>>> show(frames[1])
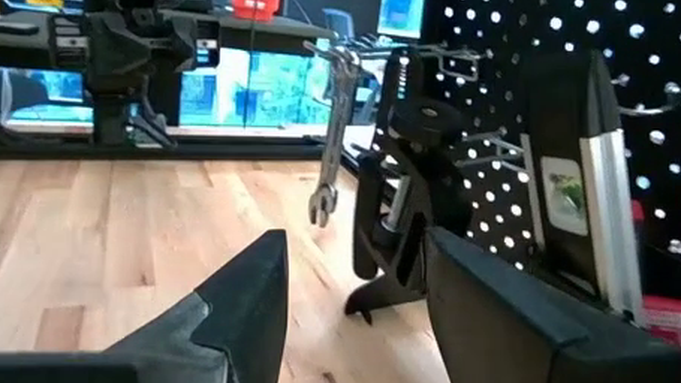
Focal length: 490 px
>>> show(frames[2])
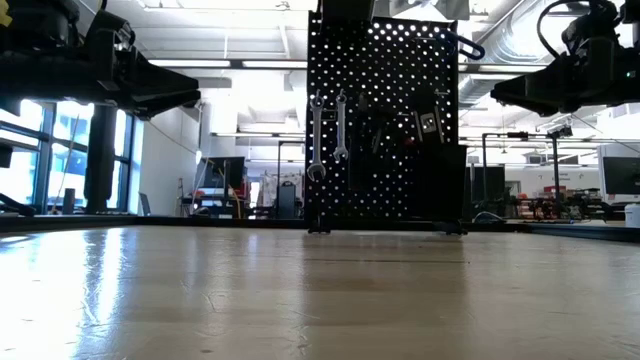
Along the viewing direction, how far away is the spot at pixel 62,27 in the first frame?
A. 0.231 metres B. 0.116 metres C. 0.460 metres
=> C.
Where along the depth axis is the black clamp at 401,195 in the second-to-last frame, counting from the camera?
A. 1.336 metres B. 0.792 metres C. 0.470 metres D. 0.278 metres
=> D.
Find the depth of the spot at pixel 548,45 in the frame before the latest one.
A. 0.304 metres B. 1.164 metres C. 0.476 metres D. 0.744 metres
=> A.
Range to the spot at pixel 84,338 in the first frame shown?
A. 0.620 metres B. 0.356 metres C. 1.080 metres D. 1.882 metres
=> B.
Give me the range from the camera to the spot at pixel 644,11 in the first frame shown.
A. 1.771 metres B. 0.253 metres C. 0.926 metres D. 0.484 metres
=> B.
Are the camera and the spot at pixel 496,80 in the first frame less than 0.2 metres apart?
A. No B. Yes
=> A.
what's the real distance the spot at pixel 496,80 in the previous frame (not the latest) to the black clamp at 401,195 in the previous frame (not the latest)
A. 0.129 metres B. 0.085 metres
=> A.
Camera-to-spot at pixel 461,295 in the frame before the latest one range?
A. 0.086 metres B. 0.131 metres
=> A.
